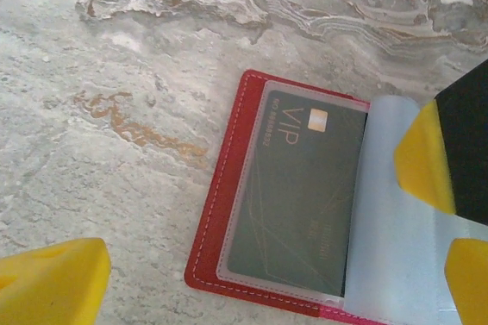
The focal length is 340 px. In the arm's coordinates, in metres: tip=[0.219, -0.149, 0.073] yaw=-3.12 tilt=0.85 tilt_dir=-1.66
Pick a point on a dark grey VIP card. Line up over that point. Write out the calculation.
Dark grey VIP card: pixel (290, 241)
Spot straight below the gripper: (261, 262)
Gap right in the picture ≈ 0.012 m
Gap up in the picture ≈ 0.009 m
Picture right, in the arm's axes = (cos(yaw), sin(yaw)) = (cos(-3.12), sin(-3.12)) = (-1.000, -0.022)
Picture up, in the arm's axes = (-sin(yaw), cos(yaw)) = (0.022, -1.000)
Move = gap right × picture right + gap up × picture up = 0.012 × (-1.000, -0.022) + 0.009 × (0.022, -1.000) = (-0.012, -0.009) m
Target = tip + move = (0.219, -0.149) + (-0.012, -0.009) = (0.207, -0.158) m
Length of the move = √((-0.012)² + (-0.009)²) = 0.015 m
Lined up before the move (within 0.02 m)? 0.015 < 0.02, so yes
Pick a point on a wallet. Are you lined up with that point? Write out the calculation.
Wallet: pixel (311, 229)
Spot straight below the gripper: (261, 262)
Gap right in the picture ≈ 0.022 m
Gap up in the picture ≈ 0.014 m
Picture right, in the arm's axes = (cos(yaw), sin(yaw)) = (cos(-3.12), sin(-3.12)) = (-1.000, -0.022)
Picture up, in the arm's axes = (-sin(yaw), cos(yaw)) = (0.022, -1.000)
Move = gap right × picture right + gap up × picture up = 0.022 × (-1.000, -0.022) + 0.014 × (0.022, -1.000) = (-0.022, -0.014) m
Target = tip + move = (0.219, -0.149) + (-0.022, -0.014) = (0.197, -0.163) m
Length of the move = √((-0.022)² + (-0.014)²) = 0.026 m
Lined up (within 0.02 m)? 0.026 ≥ 0.02, so no
